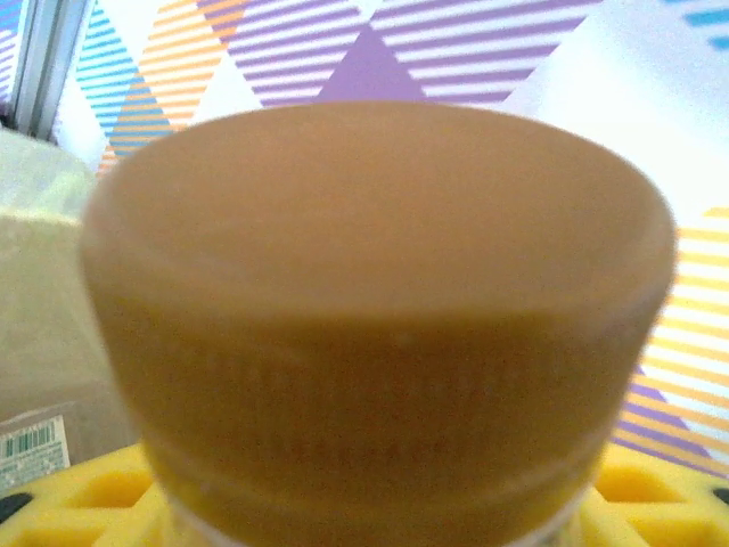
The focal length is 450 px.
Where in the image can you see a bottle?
(376,320)

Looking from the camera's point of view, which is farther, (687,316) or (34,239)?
(687,316)

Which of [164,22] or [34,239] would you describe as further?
[164,22]

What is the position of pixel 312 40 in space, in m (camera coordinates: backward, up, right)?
(-0.264, 0.139, -0.028)

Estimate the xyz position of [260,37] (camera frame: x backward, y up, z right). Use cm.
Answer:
(-28.9, 15.5, -6.4)

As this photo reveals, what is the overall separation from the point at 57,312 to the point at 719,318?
0.736 ft

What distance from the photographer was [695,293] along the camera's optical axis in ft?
0.559

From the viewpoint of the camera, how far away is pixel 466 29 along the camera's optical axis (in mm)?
208

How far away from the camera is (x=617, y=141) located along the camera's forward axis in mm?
178

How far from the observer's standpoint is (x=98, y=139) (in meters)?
0.443

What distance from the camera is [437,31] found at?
217 mm

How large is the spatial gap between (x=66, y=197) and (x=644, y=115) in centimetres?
19.7

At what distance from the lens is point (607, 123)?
7.06 inches

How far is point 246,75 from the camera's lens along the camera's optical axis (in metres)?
0.302

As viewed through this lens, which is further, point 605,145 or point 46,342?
point 605,145

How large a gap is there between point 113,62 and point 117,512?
17.92 inches

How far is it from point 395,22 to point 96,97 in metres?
0.346

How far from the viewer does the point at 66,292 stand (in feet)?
0.392
